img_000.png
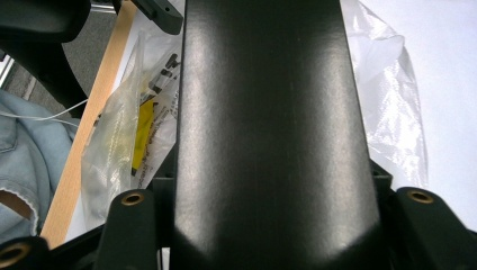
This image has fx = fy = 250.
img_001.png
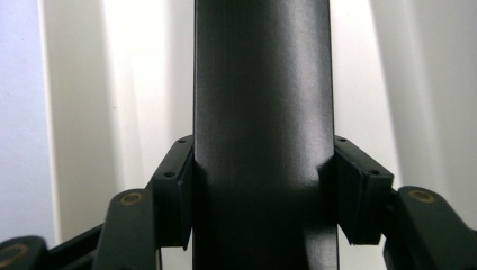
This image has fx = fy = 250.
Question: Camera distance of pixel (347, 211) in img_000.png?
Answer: 6.4 centimeters

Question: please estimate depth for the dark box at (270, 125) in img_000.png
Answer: 7.2 centimeters

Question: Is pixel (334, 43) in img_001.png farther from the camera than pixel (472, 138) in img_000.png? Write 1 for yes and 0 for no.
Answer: 0

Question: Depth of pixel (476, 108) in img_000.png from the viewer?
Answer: 27.5 centimeters

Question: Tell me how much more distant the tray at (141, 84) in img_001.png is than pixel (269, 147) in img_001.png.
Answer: 6.3 centimeters

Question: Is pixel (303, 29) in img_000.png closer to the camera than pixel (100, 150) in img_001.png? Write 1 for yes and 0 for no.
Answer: 1

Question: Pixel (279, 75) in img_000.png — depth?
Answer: 7.7 centimeters

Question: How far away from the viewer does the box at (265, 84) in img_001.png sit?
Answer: 7.9 centimeters

